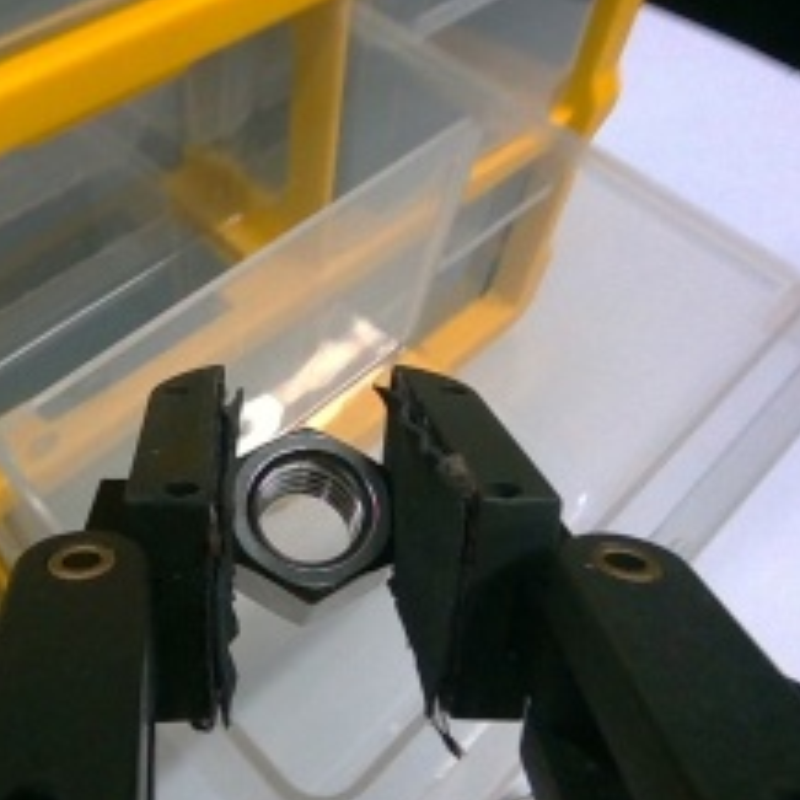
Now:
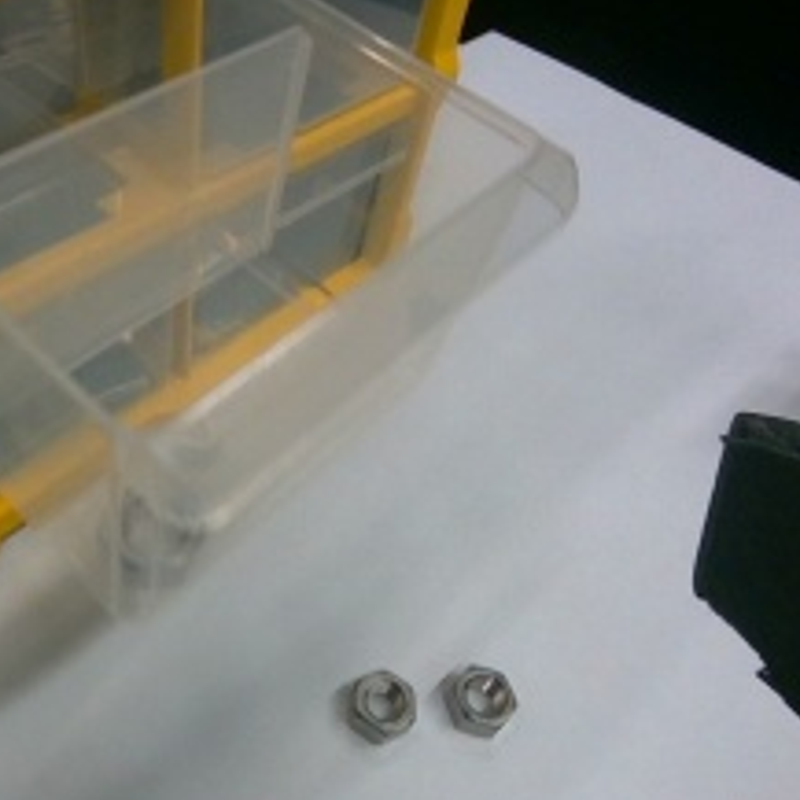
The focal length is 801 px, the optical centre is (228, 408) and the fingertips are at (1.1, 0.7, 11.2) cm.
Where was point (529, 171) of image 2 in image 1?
[790, 328]
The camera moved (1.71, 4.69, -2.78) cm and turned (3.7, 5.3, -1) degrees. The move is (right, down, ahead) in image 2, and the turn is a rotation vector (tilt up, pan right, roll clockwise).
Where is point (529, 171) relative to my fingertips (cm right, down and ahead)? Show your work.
Same point in image 1: (790, 328)
Lens distortion: small
With the camera's turn undone = (790, 328) rotated by (-3.7, -5.3, 1) degrees = (685, 392)
Shift in y = 392 - 171 = 221 px
Pixels from centre = 392 - 408 = -16 px
Depth = (focal length * move down - pixels from centre * move ahead) / shift = (801 * 4.69 - (-16) * (-2.78)) / 221 = (3756.69 - 44.48) / 221 = 3712.21 / 221 = 16.8 cm
Right of the camera = (x - centre x) * depth / focal length = (529 - 228) * 16.8 / 801 = 6.3 cm
Down from the camera = (y - centre y) * depth / focal length = (171 - 408) * 16.8 / 801 = -5.0 cm
Offset = (right, down, depth) - fingertips = (6.3, -5.0, 16.8) - (1.1, 0.7, 11.2) = (5.2, -5.7, 5.6) cm
Is that point where the fingertips would close? no
